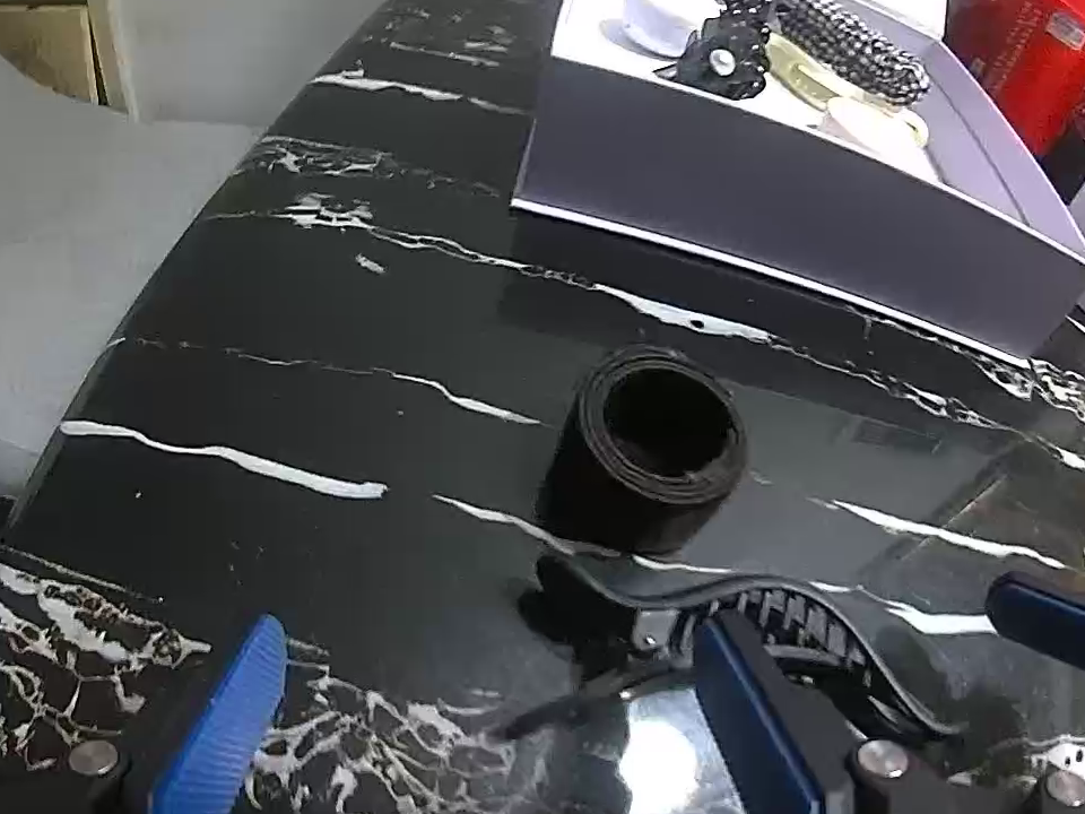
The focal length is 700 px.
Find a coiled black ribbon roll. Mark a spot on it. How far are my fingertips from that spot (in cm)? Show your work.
Where the fingertips would meet: pixel (490, 608), depth: about 13.1 cm
Coiled black ribbon roll: pixel (668, 430), depth: about 17.0 cm
Forward = object depth - fingertip depth = 17.0 - 13.1 = 3.9 cm
Right of the fingertips: about 4.4 cm
Down from the fingertips: about -3.4 cm
Distance = sqrt(forward^2 + right^2 + down^2) = sqrt(3.9^2 + 4.4^2 + (-3.4)^2) = 6.8 cm
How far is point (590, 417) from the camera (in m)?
0.149
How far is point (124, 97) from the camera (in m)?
0.725
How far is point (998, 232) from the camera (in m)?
0.185
